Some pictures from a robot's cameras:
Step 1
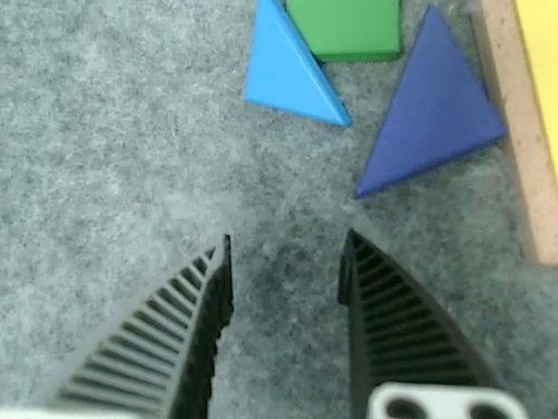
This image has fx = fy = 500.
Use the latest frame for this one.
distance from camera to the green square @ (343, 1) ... 6.1 in
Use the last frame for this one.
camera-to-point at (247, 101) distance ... 6.3 in
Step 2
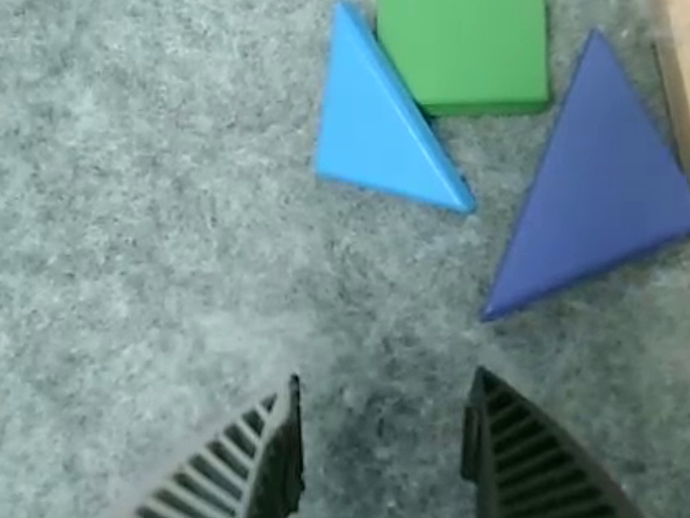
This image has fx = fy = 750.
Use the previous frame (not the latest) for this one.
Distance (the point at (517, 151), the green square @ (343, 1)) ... 2.8 in
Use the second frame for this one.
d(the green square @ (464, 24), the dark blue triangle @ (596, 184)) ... 1.7 in
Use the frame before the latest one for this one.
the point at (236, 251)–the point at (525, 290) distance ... 3.3 in
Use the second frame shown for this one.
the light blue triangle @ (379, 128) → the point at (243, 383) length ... 2.3 in
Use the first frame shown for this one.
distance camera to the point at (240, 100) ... 6.3 in
